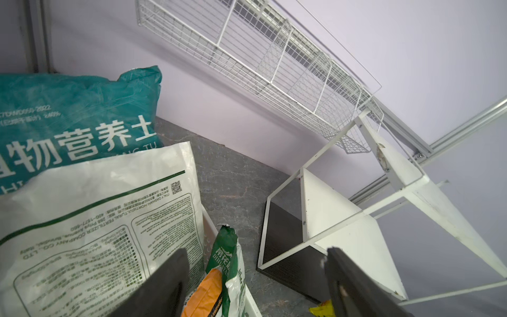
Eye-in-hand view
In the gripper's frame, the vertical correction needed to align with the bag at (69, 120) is 3.5 cm up.
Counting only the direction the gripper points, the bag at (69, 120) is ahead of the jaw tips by 12.1 cm.
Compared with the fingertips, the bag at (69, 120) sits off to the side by 19.7 cm to the left.
